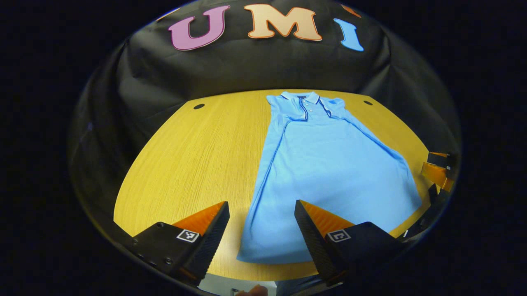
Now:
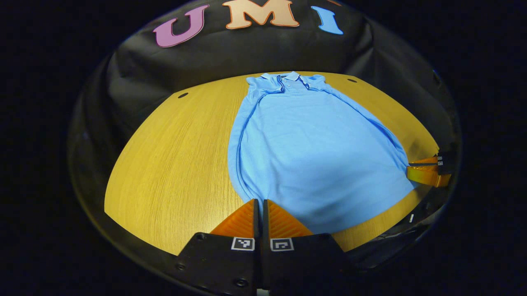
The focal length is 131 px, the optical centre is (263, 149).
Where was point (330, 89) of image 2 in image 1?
[350, 117]
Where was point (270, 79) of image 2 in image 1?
[291, 101]
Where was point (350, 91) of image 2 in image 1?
[367, 118]
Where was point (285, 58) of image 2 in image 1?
[305, 76]
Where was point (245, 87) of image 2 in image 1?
[266, 105]
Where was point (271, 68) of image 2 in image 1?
[290, 85]
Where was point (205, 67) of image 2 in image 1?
[223, 78]
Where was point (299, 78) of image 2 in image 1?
[319, 100]
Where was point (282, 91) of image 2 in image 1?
[306, 119]
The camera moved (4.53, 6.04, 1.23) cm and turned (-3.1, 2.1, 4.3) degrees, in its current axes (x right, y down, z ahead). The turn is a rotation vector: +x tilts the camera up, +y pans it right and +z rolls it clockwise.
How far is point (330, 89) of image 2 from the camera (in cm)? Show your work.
In image 1: (350, 117)
Lens distortion: too large to triangulate
Depth by eye ≈ 33.2 cm
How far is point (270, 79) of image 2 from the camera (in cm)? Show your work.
In image 1: (291, 101)
Lens distortion: too large to triangulate
Depth by eye ≈ 42.6 cm
